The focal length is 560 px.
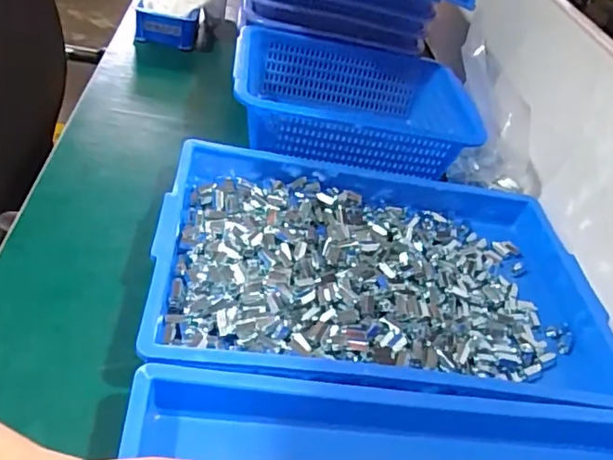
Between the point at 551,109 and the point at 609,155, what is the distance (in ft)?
0.42

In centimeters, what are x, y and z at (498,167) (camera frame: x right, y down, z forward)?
(24.4, -8.0, 71.8)

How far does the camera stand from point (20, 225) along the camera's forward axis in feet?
1.69

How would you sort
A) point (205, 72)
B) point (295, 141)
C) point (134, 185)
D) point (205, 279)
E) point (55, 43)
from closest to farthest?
point (205, 279) → point (134, 185) → point (295, 141) → point (205, 72) → point (55, 43)

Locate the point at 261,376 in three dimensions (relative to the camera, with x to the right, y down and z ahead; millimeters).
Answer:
(-33, 107, 407)

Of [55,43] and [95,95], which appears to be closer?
[95,95]

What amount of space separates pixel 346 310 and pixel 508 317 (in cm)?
17.3

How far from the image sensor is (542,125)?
0.69m

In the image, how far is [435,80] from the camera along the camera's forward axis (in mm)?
798

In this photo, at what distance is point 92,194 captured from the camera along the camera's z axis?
1.883 ft

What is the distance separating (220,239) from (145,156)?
176 millimetres

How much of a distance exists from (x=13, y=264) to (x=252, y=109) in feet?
0.95

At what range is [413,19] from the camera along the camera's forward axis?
2.510ft

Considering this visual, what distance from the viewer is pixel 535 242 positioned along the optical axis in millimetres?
634

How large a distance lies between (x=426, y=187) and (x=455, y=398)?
281 mm

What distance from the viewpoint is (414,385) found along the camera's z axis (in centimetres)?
43.2

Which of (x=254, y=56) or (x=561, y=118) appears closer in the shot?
(x=561, y=118)

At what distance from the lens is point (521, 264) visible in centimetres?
63.0

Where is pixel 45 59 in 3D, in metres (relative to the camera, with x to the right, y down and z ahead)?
(-0.493, -0.322, 1.045)

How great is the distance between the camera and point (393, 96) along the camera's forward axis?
2.689 ft

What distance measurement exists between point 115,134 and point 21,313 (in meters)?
0.27

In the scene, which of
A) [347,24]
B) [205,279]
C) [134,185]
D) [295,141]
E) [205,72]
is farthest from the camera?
[205,72]
